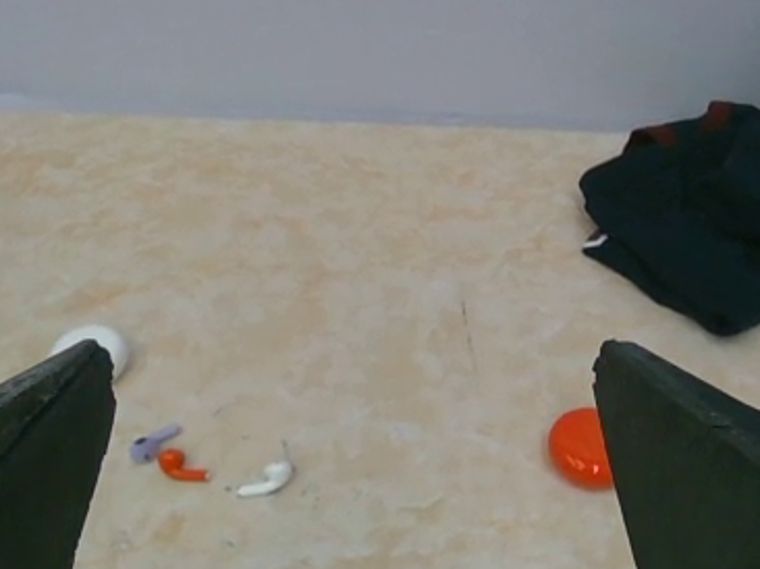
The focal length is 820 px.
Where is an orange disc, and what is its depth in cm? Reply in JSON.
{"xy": [576, 441], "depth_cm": 45.4}
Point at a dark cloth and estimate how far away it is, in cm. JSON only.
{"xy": [738, 212], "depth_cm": 55.7}
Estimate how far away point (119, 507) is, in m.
0.450
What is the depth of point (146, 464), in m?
0.471
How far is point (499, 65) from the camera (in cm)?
71.6
